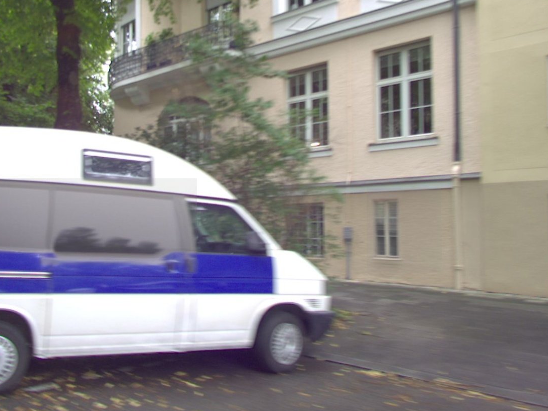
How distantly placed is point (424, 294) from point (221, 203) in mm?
7202

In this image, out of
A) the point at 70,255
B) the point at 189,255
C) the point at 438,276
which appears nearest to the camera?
the point at 70,255

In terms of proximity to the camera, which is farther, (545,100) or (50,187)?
(545,100)

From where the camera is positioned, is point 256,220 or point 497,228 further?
point 497,228

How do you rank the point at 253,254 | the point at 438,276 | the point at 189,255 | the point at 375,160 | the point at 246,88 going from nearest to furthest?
the point at 189,255 → the point at 253,254 → the point at 246,88 → the point at 438,276 → the point at 375,160

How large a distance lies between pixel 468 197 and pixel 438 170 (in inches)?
36.1

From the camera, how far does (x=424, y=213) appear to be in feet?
41.7

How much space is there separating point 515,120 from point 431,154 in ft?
5.87

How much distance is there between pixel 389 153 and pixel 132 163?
8521 mm

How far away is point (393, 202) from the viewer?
13.1 meters

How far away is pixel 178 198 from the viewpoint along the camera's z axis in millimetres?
4965

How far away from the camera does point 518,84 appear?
1149 cm

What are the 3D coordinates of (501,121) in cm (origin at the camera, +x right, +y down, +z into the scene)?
(479, -175, 1164)

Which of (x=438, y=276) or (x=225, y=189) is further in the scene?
(x=438, y=276)

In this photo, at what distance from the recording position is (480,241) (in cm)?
1182

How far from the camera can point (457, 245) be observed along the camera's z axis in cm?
1200

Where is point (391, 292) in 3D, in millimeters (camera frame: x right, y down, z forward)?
(2429, 1801, 11194)

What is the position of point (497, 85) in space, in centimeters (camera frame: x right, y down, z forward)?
(473, -252, 1169)

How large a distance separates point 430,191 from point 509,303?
321 centimetres

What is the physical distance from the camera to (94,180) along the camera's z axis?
15.0 feet

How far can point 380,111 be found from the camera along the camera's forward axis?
1350 cm

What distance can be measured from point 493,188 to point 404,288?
2.85 metres

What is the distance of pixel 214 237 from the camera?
16.7 feet
